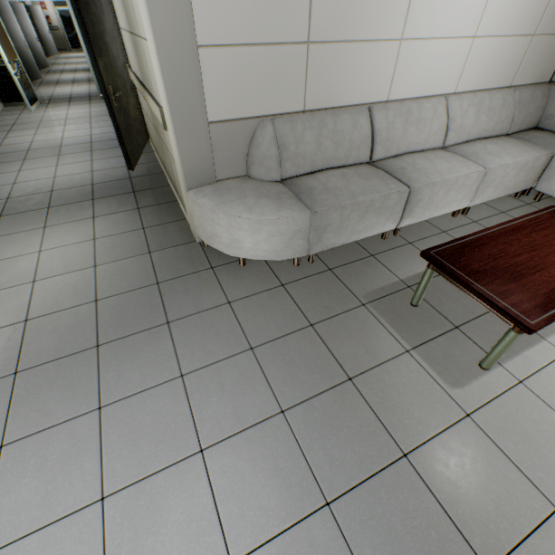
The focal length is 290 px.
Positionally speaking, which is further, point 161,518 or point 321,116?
point 321,116

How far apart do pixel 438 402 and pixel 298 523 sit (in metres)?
1.08

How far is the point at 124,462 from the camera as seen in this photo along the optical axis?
155 cm

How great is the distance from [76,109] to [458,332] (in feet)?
31.1

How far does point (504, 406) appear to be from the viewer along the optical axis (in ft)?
5.86

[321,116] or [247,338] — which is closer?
[247,338]

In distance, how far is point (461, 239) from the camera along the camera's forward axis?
7.22 feet

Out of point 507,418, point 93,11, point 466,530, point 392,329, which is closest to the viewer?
point 466,530

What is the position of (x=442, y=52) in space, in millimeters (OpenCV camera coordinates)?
(1689, -2304, 3011)

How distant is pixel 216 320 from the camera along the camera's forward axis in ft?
7.48

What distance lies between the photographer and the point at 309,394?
6.03 ft

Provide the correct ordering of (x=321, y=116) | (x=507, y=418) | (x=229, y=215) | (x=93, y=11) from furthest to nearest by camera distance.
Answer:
(x=93, y=11), (x=321, y=116), (x=229, y=215), (x=507, y=418)

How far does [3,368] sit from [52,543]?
1.22 m

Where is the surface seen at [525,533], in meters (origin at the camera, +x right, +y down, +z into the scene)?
(1.16, 1.19, 1.34)

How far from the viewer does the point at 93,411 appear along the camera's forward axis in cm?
175

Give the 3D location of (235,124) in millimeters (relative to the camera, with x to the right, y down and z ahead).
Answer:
(-367, -1337, 2546)

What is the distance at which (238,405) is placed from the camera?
1781mm

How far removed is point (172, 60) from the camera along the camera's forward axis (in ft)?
6.79

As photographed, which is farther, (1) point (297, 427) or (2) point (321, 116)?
(2) point (321, 116)

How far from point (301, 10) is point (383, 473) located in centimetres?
320

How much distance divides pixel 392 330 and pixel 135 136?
15.7 ft

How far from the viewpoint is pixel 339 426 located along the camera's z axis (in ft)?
5.55

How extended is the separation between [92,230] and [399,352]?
10.9ft
